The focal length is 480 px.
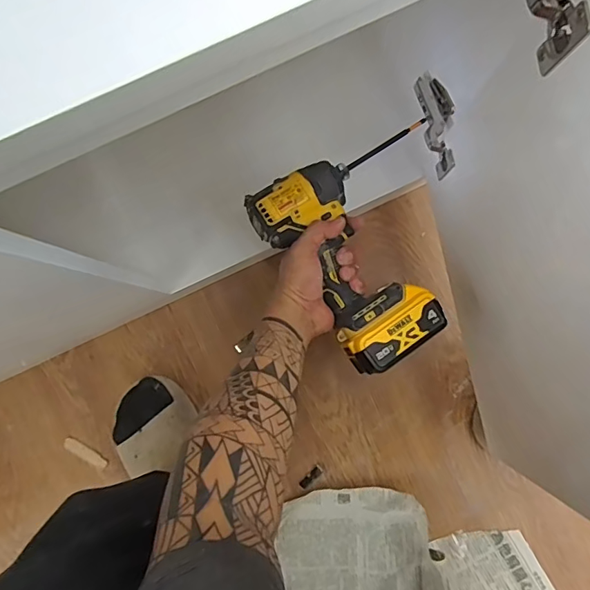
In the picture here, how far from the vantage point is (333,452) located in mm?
741

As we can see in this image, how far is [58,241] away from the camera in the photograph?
658 millimetres

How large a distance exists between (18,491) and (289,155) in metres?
0.656

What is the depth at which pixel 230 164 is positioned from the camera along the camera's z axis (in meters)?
0.687

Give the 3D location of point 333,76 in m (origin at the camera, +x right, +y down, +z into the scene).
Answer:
(0.055, -0.311, 0.683)

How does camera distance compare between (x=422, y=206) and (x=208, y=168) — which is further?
(x=422, y=206)

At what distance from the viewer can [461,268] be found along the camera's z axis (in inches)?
24.45

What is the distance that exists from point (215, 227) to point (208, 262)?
53 millimetres

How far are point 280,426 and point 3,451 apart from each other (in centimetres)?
57.1

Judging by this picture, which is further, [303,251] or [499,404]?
[499,404]

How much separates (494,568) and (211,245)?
64.5 cm

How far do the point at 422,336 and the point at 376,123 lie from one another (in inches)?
14.02

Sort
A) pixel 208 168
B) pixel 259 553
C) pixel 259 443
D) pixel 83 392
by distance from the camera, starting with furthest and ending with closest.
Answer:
pixel 83 392 → pixel 208 168 → pixel 259 443 → pixel 259 553

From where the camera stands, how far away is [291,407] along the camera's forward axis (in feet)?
1.451

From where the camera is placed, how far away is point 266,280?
0.752 m

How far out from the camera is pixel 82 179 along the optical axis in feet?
2.183

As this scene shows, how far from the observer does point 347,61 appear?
67.5cm

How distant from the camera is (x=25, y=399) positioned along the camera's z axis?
2.460ft

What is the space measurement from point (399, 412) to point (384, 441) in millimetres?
51

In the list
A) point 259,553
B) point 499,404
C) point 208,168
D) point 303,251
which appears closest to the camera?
point 259,553

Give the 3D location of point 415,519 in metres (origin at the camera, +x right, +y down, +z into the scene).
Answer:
(0.174, 0.323, 0.692)

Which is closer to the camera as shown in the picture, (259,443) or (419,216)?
(259,443)

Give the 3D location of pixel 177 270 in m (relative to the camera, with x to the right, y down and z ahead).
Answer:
(-0.172, -0.036, 0.706)
